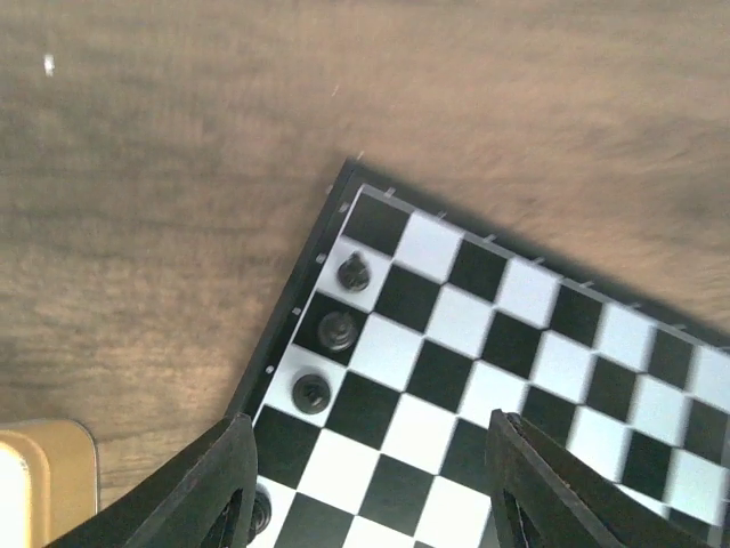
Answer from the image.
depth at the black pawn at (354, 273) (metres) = 0.24
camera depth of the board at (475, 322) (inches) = 10
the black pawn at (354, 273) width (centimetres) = 2
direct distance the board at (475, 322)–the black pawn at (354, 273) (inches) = 3
